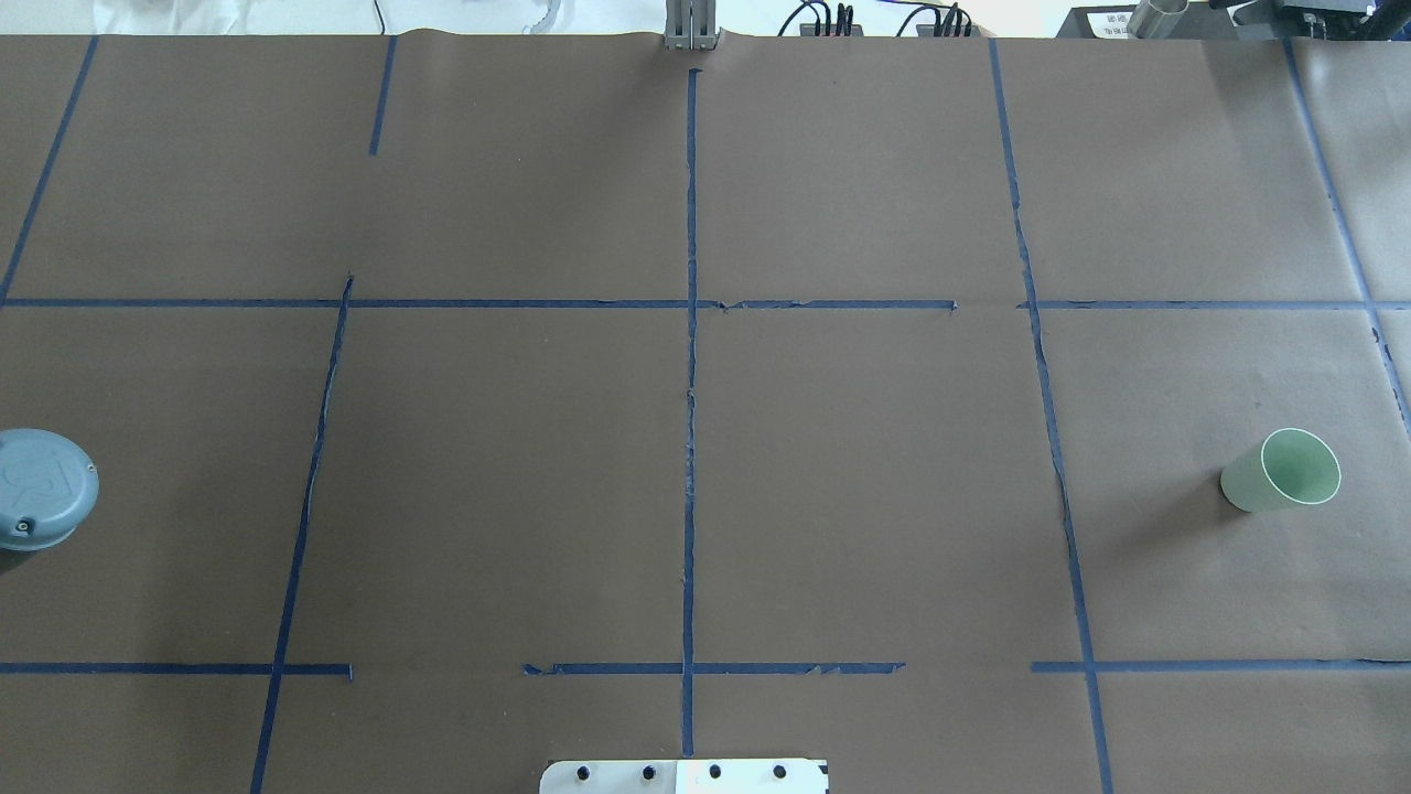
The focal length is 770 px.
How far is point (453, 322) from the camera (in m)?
0.887
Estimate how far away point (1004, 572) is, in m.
0.791
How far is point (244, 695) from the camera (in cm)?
74.0
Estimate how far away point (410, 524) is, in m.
0.804
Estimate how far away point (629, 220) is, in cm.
93.6
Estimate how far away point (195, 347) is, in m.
0.870
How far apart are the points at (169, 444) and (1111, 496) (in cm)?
101.0
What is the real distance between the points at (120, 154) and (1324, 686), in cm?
147.9
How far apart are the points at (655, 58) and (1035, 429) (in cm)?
67.1
